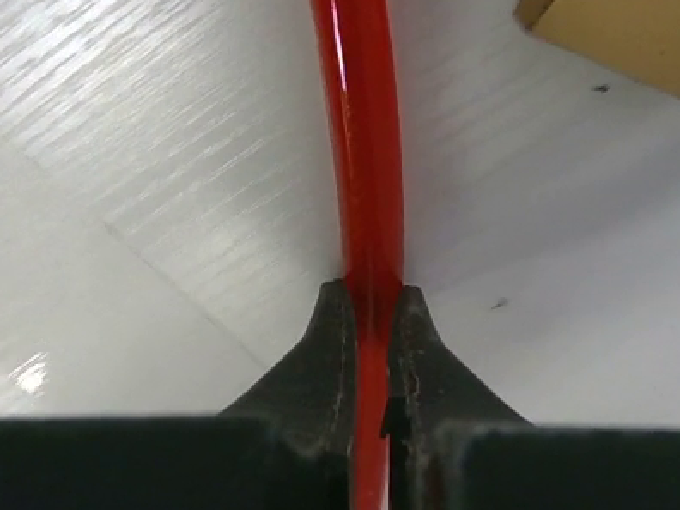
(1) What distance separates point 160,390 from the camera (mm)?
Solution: Looks like 168 mm.
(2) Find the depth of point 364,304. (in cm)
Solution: About 12.7 cm from the camera.
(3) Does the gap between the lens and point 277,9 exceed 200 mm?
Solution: No.
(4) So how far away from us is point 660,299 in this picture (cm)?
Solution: Estimated at 16.0 cm.
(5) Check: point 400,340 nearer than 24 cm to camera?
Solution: Yes.
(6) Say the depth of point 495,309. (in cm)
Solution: That's 15.8 cm.
